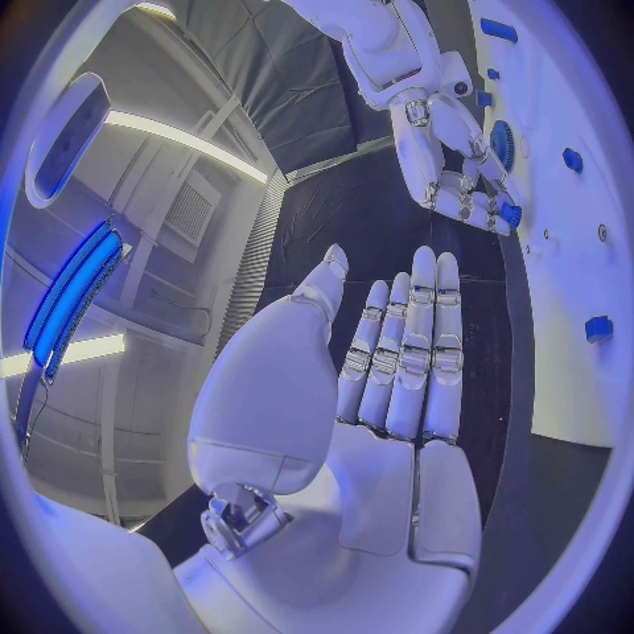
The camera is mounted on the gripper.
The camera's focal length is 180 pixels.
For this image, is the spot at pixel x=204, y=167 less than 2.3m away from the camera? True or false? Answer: true
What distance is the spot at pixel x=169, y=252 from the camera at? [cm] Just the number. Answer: 127.2
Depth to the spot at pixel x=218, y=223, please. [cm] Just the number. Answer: 159.4
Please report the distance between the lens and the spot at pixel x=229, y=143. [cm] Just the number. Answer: 161.6
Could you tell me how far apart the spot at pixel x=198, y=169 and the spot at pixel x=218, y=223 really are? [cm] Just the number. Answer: 53.5
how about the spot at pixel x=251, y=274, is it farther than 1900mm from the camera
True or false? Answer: false
